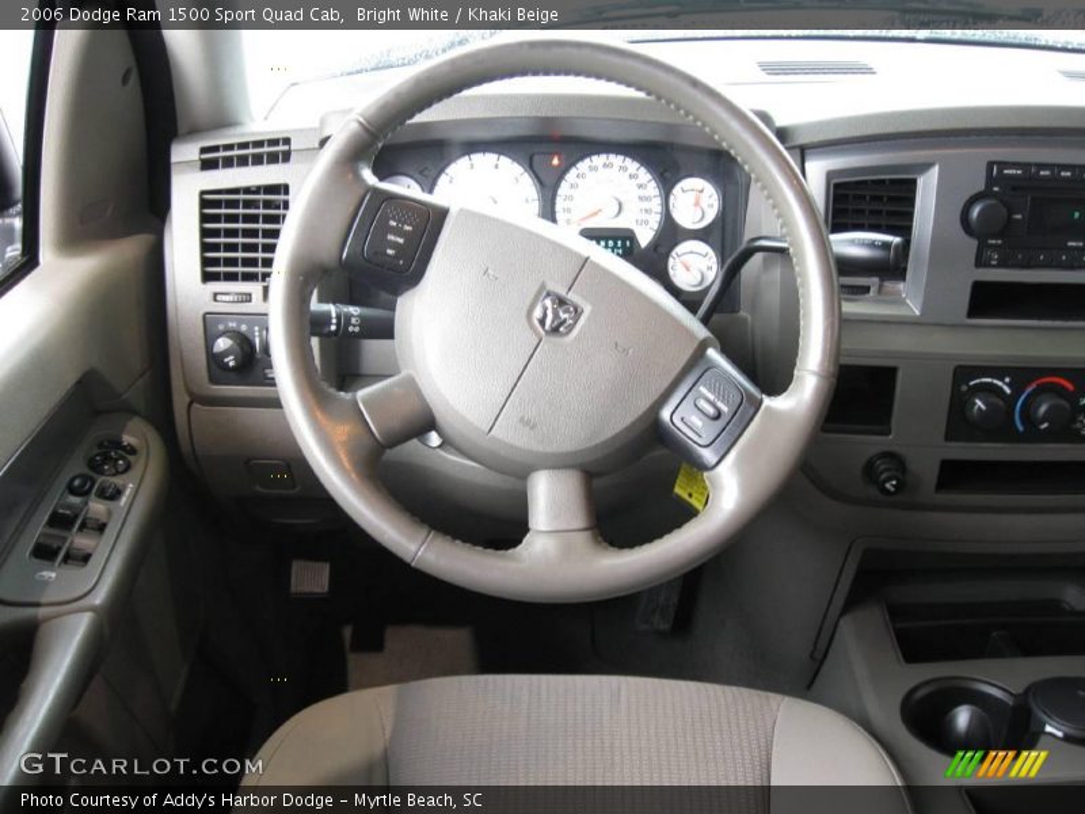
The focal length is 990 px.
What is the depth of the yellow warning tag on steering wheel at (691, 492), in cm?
105.0
